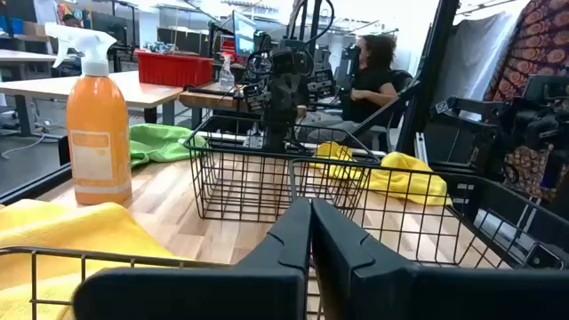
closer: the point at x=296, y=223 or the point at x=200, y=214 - The point at x=296, y=223
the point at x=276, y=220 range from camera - 48 cm
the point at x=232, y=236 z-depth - 41 cm
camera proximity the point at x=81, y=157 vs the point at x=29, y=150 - The point at x=81, y=157
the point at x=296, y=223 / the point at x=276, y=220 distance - 40 cm
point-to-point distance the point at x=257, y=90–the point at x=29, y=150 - 352 cm
